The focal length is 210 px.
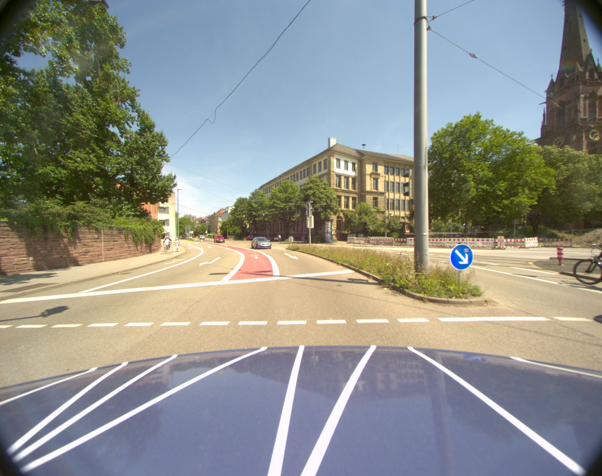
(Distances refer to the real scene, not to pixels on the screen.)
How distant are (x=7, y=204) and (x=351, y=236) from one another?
46254 millimetres

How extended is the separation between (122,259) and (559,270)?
25.3 m

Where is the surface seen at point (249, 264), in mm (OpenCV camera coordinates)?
(-3255, 1465, 12967)

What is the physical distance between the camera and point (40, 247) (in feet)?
33.6

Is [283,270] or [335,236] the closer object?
[283,270]

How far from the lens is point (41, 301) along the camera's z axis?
6.33 m

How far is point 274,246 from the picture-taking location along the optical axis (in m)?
29.5

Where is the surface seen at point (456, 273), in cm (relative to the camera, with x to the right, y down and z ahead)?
(351, 76, 481)

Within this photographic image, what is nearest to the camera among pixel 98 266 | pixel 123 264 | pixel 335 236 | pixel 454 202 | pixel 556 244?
pixel 98 266

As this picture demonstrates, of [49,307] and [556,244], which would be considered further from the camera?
[556,244]

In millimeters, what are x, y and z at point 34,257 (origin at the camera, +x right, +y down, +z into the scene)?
(-12646, 810, 9994)

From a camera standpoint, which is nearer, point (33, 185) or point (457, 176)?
point (33, 185)

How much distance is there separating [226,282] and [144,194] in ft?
82.5

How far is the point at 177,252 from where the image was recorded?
73.8 ft

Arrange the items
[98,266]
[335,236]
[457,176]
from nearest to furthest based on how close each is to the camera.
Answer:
[98,266] → [457,176] → [335,236]

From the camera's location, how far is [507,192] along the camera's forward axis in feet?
108

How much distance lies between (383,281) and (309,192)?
32007 mm

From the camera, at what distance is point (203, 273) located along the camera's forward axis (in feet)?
33.3

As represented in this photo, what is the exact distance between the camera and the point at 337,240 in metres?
45.9

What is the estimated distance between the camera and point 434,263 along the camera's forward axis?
11.6 meters

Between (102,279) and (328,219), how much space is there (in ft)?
105

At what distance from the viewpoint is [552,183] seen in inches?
1151

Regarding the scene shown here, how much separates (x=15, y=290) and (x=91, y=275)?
287cm
